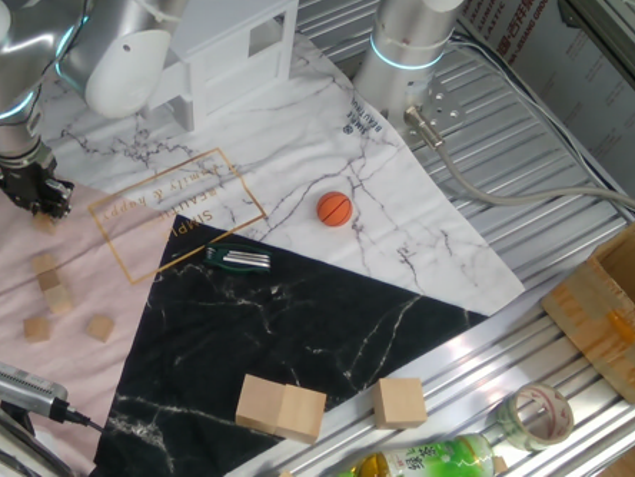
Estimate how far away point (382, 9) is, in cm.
103.8
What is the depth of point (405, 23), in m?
1.008
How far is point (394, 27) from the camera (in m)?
1.029
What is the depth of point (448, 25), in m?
1.017
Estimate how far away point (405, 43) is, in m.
1.039
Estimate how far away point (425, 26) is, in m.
1.001
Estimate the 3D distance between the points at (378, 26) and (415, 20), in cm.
8.1
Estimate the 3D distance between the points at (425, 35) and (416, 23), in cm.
2.8
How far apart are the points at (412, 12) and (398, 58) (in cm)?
9.7
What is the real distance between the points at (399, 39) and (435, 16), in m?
0.069
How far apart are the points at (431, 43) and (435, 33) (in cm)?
2.1
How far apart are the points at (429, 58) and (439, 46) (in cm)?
2.3
